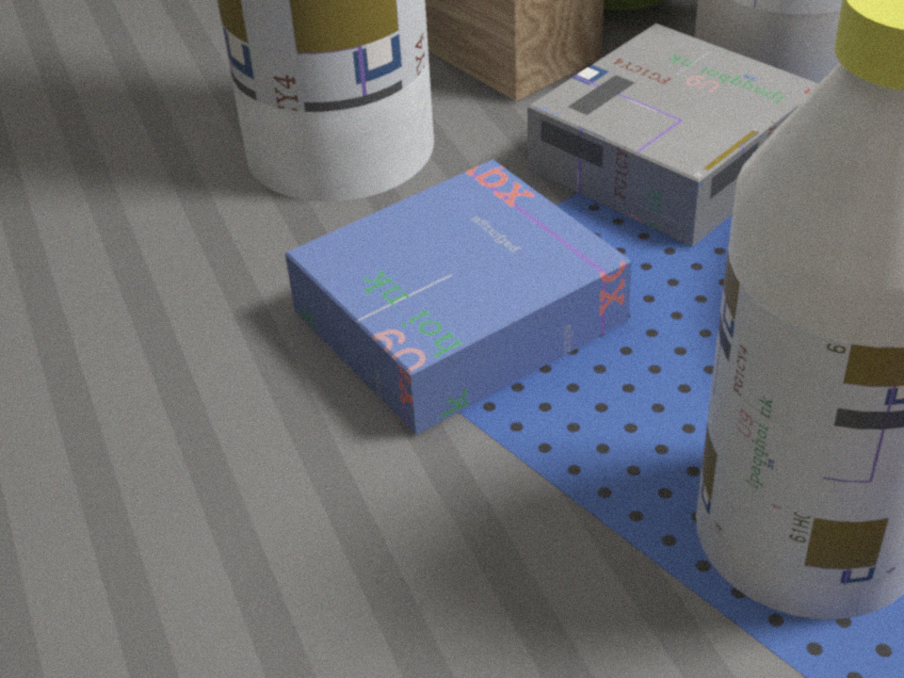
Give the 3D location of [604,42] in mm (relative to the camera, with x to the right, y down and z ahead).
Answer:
(68, -132, 577)

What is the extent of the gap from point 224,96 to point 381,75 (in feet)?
0.380

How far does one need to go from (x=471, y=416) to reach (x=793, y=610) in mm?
116

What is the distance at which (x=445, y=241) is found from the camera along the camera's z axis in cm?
43.0

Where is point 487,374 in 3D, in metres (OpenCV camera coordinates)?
(0.011, 0.011, 0.406)

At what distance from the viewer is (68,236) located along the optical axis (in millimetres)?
488

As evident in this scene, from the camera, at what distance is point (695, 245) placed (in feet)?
1.528

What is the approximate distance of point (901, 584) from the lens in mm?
344

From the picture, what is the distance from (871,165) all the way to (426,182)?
258mm

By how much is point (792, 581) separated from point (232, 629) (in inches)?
5.90

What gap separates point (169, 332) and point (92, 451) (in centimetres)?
5.7

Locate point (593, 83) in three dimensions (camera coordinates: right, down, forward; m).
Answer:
(0.054, -0.098, 0.495)

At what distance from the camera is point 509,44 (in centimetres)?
52.6

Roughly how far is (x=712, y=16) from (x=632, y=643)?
0.291 meters

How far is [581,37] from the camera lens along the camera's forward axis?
1.798ft

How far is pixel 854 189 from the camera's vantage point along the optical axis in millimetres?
267

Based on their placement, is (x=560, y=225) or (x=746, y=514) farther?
(x=560, y=225)

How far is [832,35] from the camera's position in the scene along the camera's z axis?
51.3cm

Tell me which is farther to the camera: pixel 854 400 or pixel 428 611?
pixel 428 611

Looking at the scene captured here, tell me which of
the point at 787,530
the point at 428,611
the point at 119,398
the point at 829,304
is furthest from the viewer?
the point at 119,398

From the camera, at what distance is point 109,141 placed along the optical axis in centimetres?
53.6

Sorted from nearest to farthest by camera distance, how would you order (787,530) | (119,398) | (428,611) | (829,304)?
(829,304)
(787,530)
(428,611)
(119,398)
